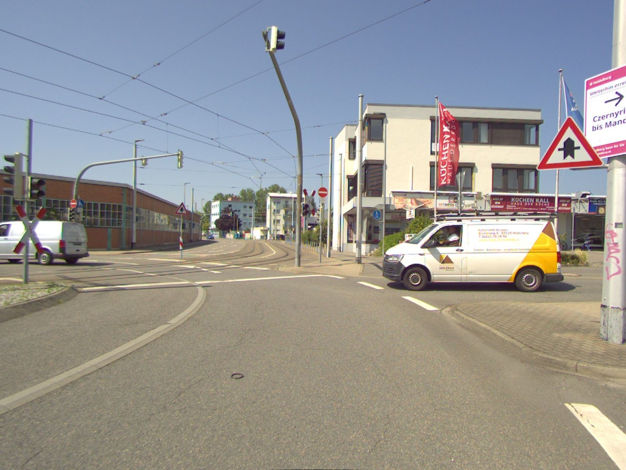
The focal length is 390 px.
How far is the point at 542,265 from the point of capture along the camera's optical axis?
10.5 metres

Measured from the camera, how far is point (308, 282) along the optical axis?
11279 mm

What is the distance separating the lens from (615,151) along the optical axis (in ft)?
17.4

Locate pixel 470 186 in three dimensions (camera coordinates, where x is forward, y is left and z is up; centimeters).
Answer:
(3037, -1252, 368)

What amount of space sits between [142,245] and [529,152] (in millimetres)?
34644

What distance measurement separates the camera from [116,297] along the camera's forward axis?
25.8 ft

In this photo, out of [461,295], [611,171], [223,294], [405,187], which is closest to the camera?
[611,171]

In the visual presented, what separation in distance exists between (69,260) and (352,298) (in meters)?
16.0

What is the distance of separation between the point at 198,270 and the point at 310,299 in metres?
7.79

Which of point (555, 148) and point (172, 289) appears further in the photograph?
point (172, 289)

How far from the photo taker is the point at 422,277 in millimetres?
10662

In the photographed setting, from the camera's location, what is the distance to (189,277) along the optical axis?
40.8 feet

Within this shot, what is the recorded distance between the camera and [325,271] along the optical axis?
14.7 meters

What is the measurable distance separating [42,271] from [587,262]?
21466 millimetres

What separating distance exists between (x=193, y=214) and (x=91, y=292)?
6884 cm

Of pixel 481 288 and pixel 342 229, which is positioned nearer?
pixel 481 288

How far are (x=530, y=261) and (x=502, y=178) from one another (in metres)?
22.5

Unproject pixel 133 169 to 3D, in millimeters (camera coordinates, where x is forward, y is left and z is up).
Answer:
(36246, 16703, 5823)

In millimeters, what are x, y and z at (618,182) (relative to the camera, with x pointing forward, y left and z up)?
(5283, -4239, 702)

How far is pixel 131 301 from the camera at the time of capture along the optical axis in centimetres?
740

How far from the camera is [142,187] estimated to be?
4026 centimetres

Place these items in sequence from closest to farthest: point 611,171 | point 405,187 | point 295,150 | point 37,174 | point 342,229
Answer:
point 611,171 < point 295,150 < point 405,187 < point 37,174 < point 342,229

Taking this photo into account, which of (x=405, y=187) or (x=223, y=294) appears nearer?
(x=223, y=294)
